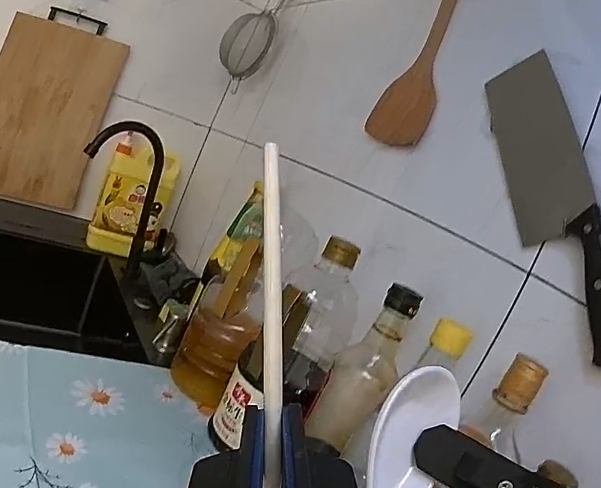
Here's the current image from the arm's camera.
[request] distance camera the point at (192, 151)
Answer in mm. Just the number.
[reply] 1008
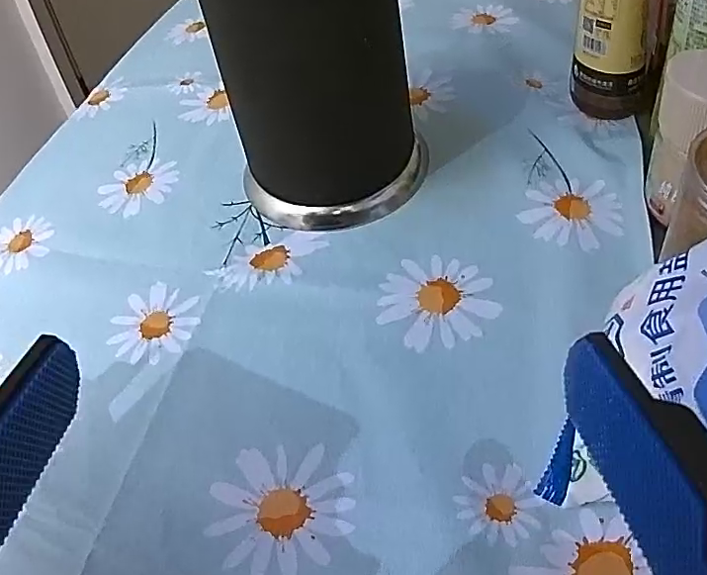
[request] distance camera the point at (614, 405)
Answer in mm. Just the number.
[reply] 96
